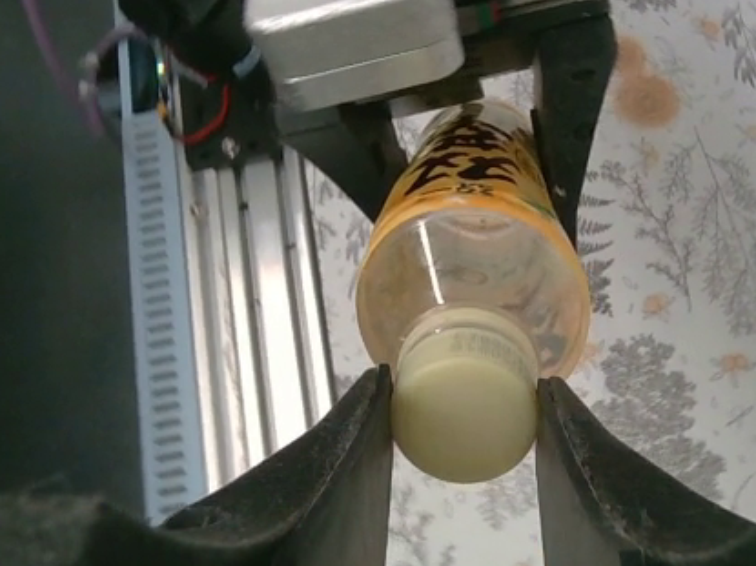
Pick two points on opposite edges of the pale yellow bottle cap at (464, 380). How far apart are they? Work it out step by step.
Real size ~ 3.5 cm
Edges: (464, 308), (464, 483)
Size in pixels = 483 - 308 = 175 px
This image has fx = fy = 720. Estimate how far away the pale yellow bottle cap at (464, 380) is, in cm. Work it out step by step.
Depth = focal length * real size / size in pixels = 720 * 3.5 / 175 = 14.4 cm
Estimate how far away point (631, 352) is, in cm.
47.0
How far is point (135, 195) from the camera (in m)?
0.53
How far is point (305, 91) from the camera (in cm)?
15.6
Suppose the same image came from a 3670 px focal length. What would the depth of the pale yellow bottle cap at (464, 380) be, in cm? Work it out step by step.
Depth = focal length * real size / size in pixels = 3670 * 3.5 / 175 = 73.4 cm
